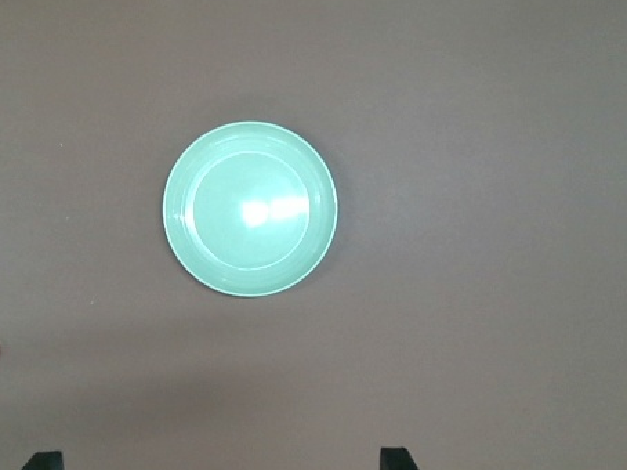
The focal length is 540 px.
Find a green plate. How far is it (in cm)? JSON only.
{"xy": [249, 205], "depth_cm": 62.4}
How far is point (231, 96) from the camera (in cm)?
62.6
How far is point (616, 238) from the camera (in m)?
0.617
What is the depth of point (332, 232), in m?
0.607
